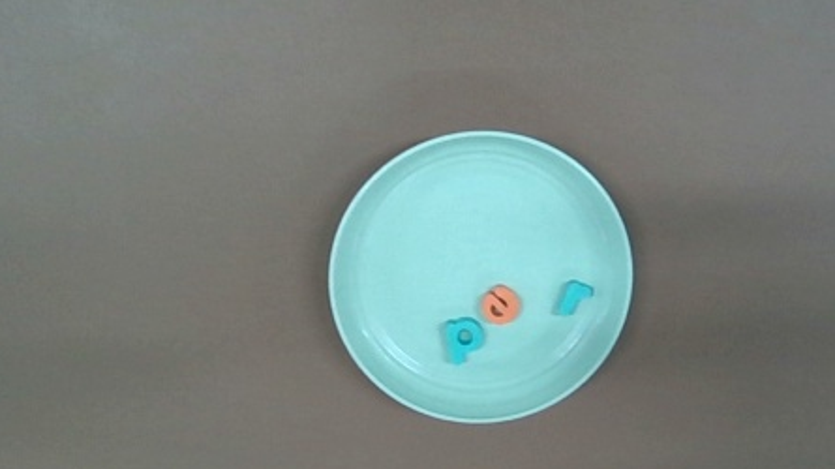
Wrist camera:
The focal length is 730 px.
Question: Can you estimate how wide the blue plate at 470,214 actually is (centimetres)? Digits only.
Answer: 19.6

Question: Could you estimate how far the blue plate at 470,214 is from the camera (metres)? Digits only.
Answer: 0.482

